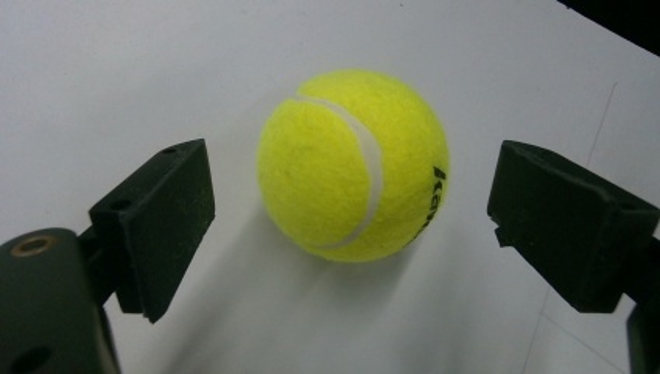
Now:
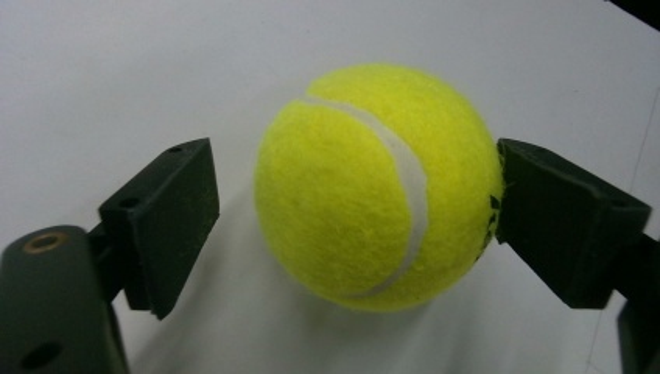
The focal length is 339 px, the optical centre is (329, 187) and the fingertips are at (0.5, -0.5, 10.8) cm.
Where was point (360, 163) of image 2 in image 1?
[332, 141]
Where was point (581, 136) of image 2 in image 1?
[543, 127]
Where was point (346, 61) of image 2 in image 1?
[334, 70]
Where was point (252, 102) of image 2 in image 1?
[253, 105]
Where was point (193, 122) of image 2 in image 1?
[202, 122]
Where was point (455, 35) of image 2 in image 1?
[432, 44]
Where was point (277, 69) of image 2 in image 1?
[274, 77]
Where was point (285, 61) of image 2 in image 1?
[281, 70]
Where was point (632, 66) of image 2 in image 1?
[591, 65]
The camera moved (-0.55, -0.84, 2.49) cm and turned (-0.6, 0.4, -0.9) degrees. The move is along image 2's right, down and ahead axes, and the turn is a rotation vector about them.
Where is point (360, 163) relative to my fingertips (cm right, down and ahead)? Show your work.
Same point in image 1: (332, 141)
Lens distortion: small
With the camera's turn undone = (332, 141) rotated by (0.6, -0.4, 0.9) degrees = (330, 137)
Disparity in x = 330 − 360 = -30 px
Pixels from centre = 330 − 329 = 1 px
Depth = (focal length × move right − pixels from centre × move ahead) ÷ disparity = (339 × (-0.55) − 1 × 2.49) ÷ (-30) = (-186.45 − 2.49) ÷ (-30) = -188.94 ÷ (-30) = 6.3 cm
Right of the camera = (x − centre x) × depth ÷ focal length = (360 − 329) × 6.3 ÷ 339 = 0.6 cm
Down from the camera = (y − centre y) × depth ÷ focal length = (163 − 187) × 6.3 ÷ 339 = -0.4 cm
From the fingertips = (right, down, depth) − fingertips = (0.6, -0.4, 6.3) − (0.5, -0.5, 10.8) = (0.1, 0.1, -4.5) cm
Would closing now pinch that exact spot? maybe
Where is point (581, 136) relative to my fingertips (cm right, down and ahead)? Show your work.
Same point in image 1: (543, 127)
Lens distortion: small
With the camera's turn undone = (543, 127) rotated by (0.6, -0.4, 0.9) degrees = (541, 127)
Disparity in x = 541 − 581 = -40 px
Pixels from centre = 541 − 329 = 212 px
Depth = (focal length × move right − pixels from centre × move ahead) ÷ disparity = (339 × (-0.55) − 212 × 2.49) ÷ (-40) = (-186.45 − 527.88) ÷ (-40) = -714.33 ÷ (-40) = 17.9 cm
Right of the camera = (x − centre x) × depth ÷ focal length = (581 − 329) × 17.9 ÷ 339 = 13.3 cm
Down from the camera = (y − centre y) × depth ÷ focal length = (136 − 187) × 17.9 ÷ 339 = -2.7 cm
From the fingertips = (right, down, depth) − fingertips = (13.3, -2.7, 17.9) − (0.5, -0.5, 10.8) = (12.8, -2.2, 7.1) cm
Would closing now pinch that exact spot? no
